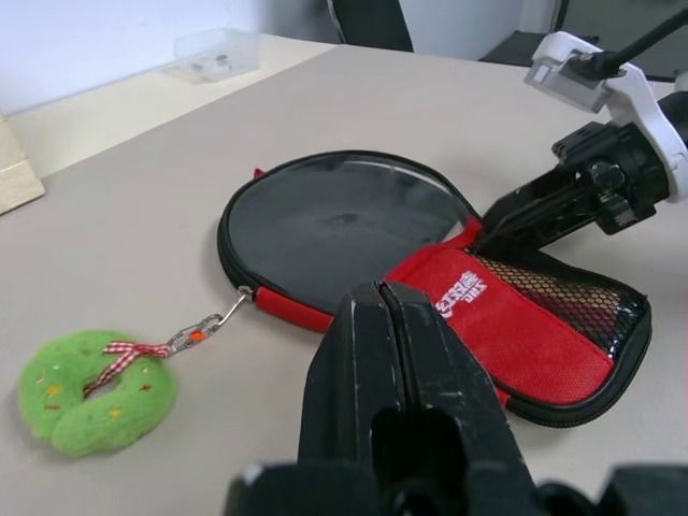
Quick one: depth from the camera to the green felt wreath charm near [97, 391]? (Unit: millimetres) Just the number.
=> 212
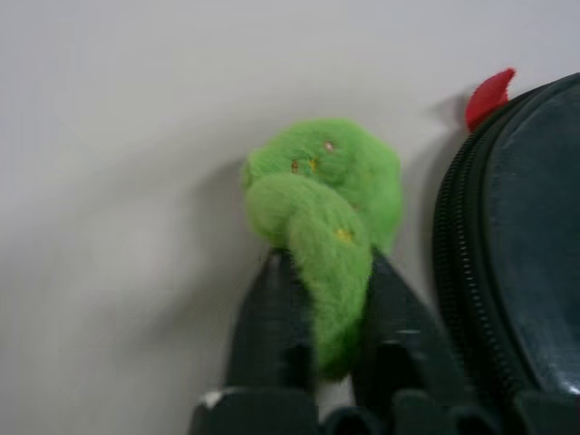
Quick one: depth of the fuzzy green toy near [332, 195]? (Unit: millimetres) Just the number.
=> 81
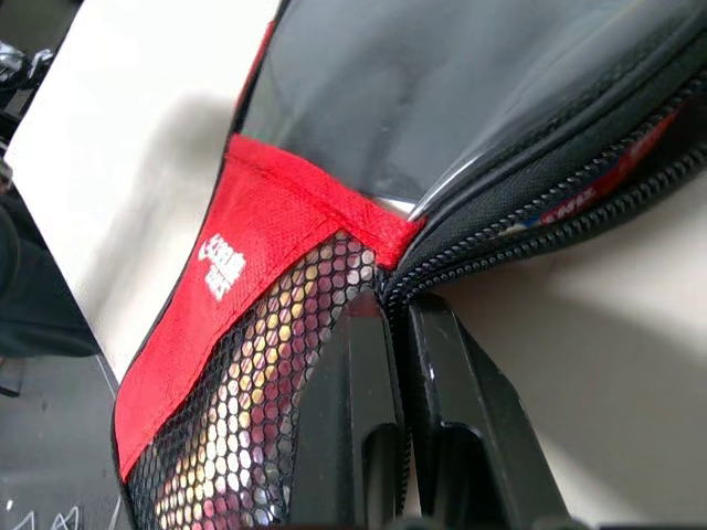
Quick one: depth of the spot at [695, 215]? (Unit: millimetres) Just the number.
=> 85
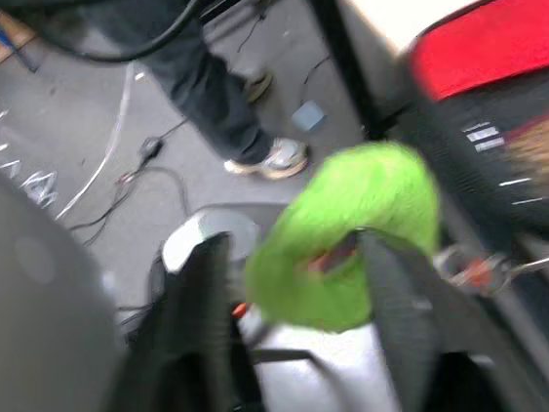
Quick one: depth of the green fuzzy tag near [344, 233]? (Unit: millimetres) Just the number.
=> 104
